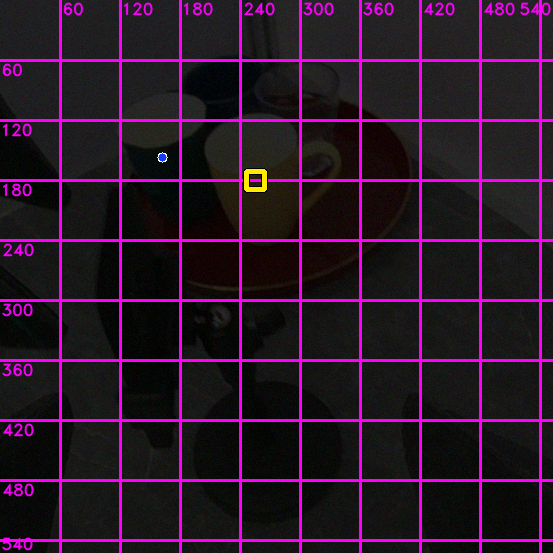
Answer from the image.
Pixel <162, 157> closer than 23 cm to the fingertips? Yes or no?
No
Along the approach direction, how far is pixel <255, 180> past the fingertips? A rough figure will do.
33 cm
